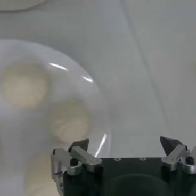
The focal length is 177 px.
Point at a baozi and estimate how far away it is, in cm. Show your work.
Location: (24, 85)
Opposite edges: (19, 107), (29, 63)
Apparent span = √((29 - 19)² + (107 - 63)²) = 45 px
True span ≈ 8.2 cm
Depth = focal length × true span / apparent span = 177 × 8.2 / 45 = 32.3 cm
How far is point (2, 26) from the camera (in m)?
0.330
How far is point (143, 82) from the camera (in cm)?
47.9
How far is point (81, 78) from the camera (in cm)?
36.3
